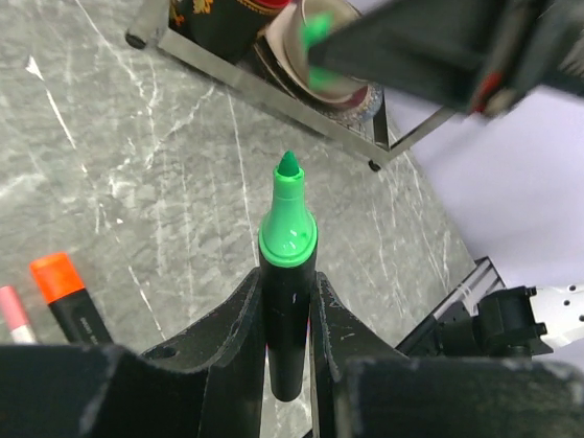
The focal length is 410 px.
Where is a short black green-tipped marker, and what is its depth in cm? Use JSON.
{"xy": [289, 230], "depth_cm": 11.0}
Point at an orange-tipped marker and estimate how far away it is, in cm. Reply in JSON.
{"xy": [60, 282], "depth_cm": 29.6}
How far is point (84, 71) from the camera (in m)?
0.400
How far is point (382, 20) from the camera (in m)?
0.184
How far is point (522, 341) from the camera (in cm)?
46.6
